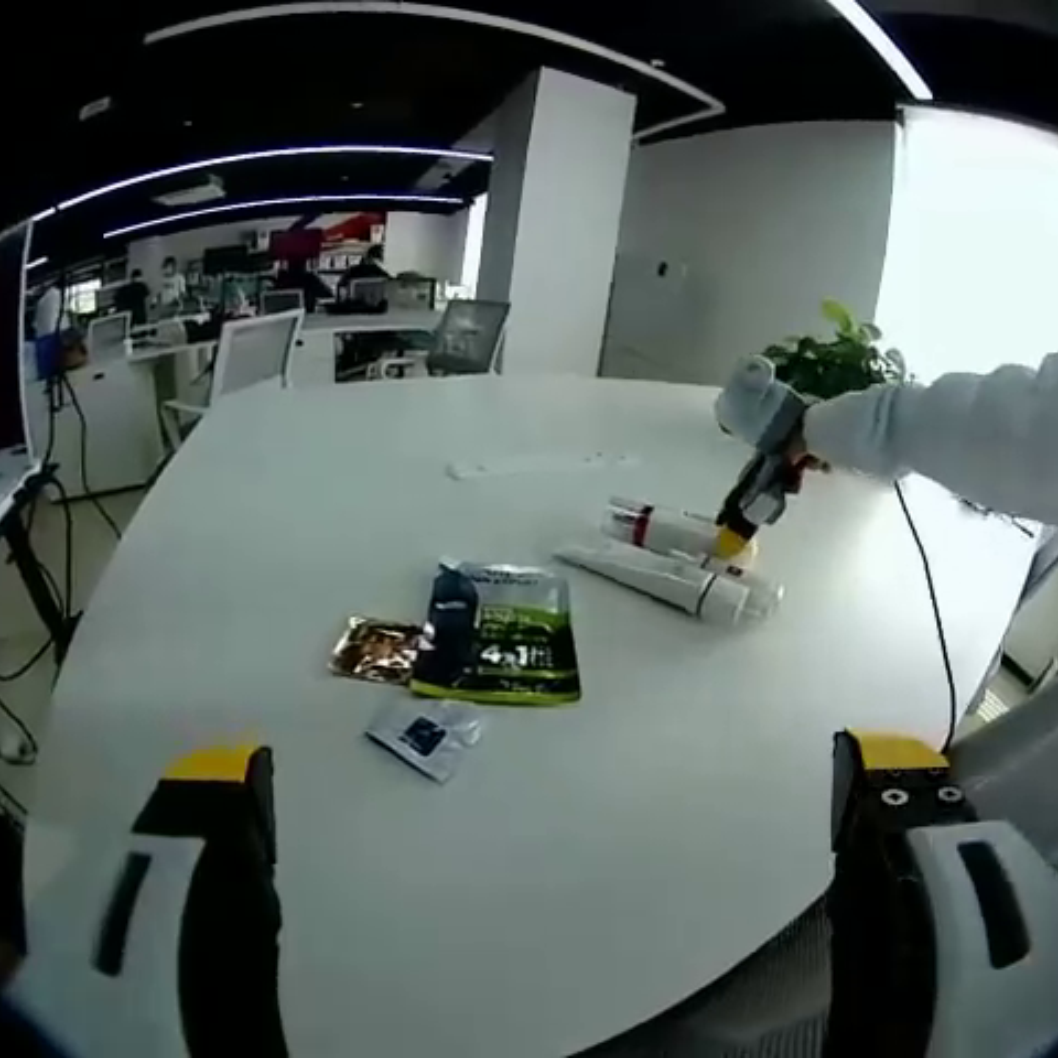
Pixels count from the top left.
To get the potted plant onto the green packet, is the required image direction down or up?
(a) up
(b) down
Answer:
(b)
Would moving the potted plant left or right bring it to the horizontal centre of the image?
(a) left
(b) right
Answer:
(a)
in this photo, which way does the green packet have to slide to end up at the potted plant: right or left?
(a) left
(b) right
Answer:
(b)
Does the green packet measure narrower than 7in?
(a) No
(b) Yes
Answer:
(b)
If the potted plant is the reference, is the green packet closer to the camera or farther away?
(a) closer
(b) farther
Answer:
(a)
